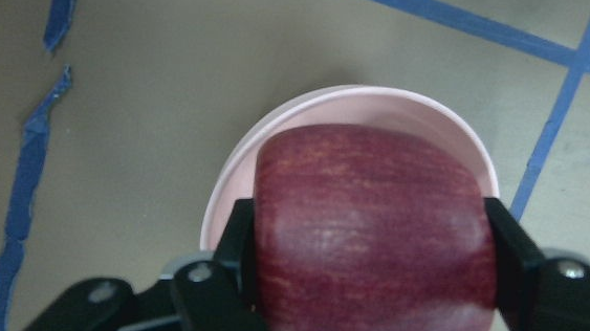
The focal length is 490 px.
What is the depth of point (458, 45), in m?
0.24
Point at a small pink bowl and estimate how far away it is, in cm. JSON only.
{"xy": [398, 110], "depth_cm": 22.6}
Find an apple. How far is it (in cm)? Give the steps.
Position in the image: (375, 249)
Edge pixels: (256, 240), (492, 240)
Apparent size = 492 - 256 = 236 px
Real size ~ 6.2 cm
Depth = focal length * real size / apparent size = 490 * 6.2 / 236 = 12.9 cm
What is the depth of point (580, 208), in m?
0.29
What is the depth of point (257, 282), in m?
0.12
